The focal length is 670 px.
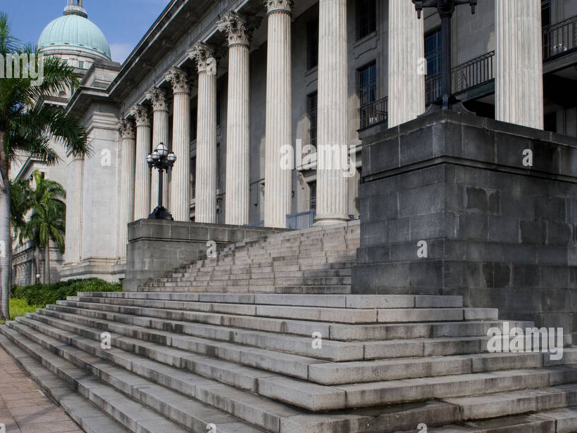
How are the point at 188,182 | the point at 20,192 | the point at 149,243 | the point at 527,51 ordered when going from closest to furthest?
the point at 527,51, the point at 149,243, the point at 188,182, the point at 20,192

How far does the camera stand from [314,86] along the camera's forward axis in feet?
107

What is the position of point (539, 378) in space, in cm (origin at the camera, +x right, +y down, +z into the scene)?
(278, 179, 741)

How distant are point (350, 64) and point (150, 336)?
829 inches

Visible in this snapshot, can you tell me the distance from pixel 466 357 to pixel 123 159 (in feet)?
145

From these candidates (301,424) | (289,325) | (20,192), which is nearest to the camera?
(301,424)

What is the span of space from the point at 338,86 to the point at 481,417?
57.7ft

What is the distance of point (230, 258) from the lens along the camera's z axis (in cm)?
2283

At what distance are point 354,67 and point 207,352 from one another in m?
22.6

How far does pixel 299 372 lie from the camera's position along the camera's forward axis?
6.86 metres

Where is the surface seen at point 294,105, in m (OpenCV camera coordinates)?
(0.33, -5.71, 34.48)

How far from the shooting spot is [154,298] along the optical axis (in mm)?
17349

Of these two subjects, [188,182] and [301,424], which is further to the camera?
[188,182]

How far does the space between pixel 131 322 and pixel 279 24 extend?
16.5 metres

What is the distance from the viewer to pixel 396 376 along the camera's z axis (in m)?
6.84

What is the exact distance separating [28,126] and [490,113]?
1844 centimetres

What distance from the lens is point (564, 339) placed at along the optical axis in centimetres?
934

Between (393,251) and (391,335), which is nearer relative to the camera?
(391,335)

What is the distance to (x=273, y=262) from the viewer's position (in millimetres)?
19115

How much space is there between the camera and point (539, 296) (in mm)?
9775

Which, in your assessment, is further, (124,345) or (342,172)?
(342,172)

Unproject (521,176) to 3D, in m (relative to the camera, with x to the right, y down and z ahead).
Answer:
(3.44, -0.60, 9.80)

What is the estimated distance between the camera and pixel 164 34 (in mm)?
37669
